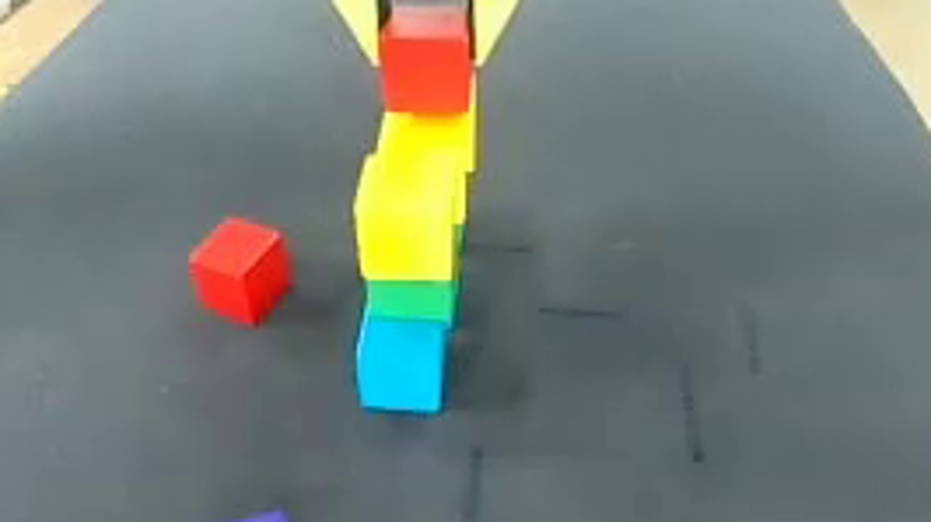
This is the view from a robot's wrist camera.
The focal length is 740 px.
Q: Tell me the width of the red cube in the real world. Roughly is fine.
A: Around 32 millimeters, I'd say.
